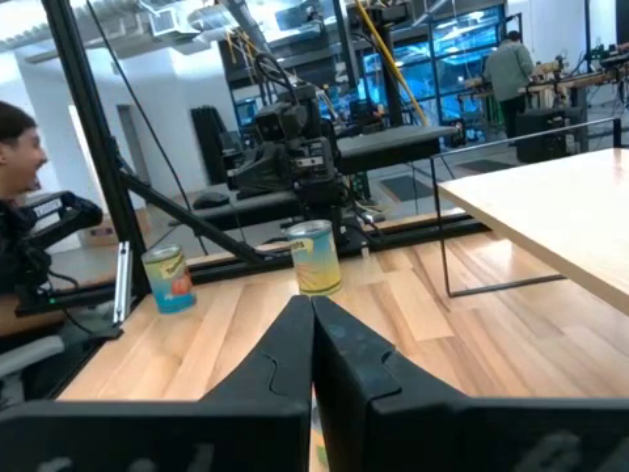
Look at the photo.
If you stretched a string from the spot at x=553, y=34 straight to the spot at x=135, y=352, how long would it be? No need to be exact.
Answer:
481 cm
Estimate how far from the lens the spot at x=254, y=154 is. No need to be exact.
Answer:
60 cm
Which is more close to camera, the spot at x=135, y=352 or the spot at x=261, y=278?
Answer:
The spot at x=135, y=352
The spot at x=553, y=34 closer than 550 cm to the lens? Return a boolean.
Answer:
True
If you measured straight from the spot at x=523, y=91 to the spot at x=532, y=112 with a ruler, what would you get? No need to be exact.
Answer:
22 cm
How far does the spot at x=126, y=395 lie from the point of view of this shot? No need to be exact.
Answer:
46 cm
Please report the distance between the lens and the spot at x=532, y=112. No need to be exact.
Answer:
418 cm
